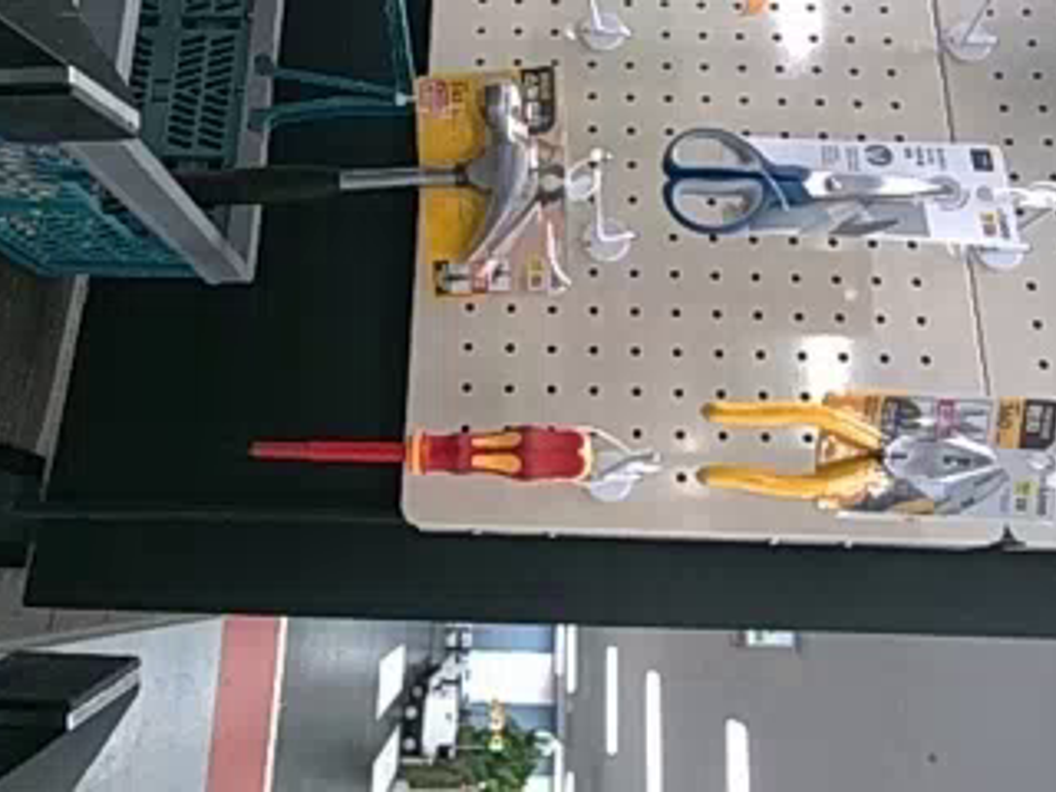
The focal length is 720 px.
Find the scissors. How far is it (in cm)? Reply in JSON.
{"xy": [727, 186], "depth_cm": 44.2}
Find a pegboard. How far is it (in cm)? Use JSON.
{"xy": [747, 321], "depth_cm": 50.5}
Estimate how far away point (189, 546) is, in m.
0.532
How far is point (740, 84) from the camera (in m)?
0.549
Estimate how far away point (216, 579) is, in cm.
52.4
